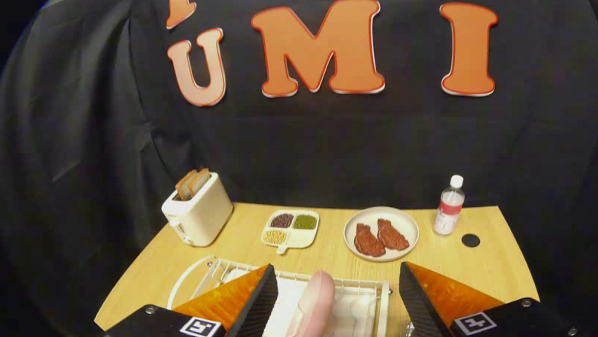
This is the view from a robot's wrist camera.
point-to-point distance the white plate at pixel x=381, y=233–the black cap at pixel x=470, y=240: 241 mm
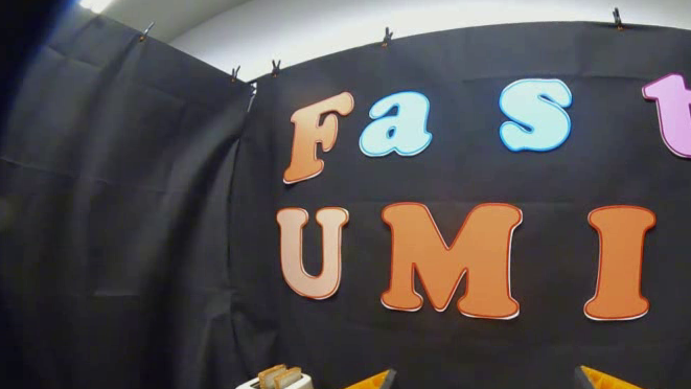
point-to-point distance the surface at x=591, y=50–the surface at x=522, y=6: 411 mm
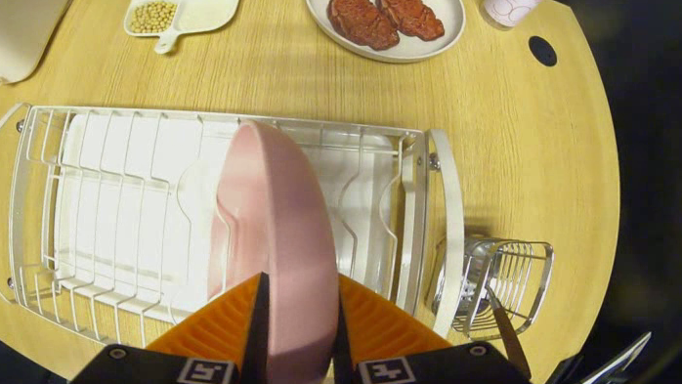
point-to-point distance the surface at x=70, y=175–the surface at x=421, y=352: 364 mm
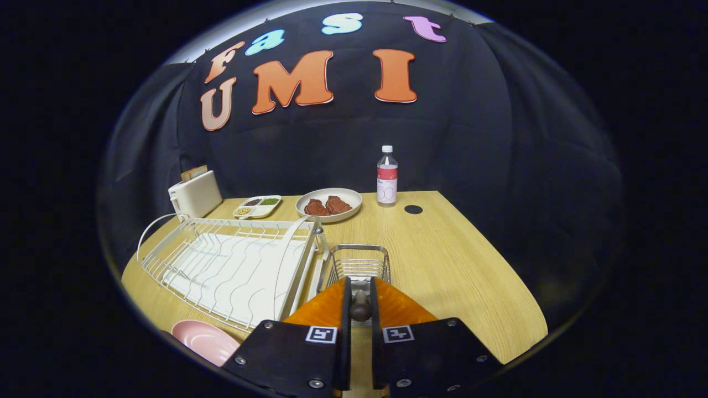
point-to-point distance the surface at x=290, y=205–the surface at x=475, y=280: 535 mm
